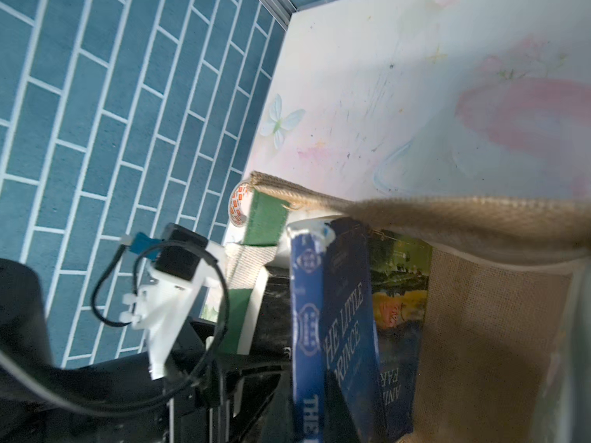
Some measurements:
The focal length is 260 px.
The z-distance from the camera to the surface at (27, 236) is 37.9 centimetres.
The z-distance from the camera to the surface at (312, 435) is 7.3 centimetres.
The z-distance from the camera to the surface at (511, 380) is 24.8 centimetres.
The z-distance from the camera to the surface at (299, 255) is 7.5 centimetres.
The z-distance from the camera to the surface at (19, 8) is 32.9 centimetres.
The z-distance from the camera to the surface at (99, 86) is 39.7 centimetres.
